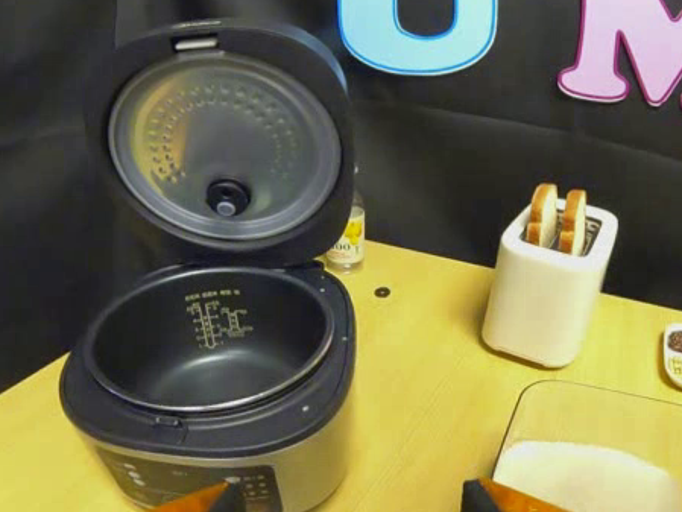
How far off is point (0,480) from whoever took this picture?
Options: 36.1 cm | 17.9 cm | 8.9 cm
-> 36.1 cm
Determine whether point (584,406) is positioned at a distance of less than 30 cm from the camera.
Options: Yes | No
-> No
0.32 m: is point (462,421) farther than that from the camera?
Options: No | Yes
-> Yes
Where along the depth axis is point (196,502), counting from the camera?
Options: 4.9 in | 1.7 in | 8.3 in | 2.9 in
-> 4.9 in
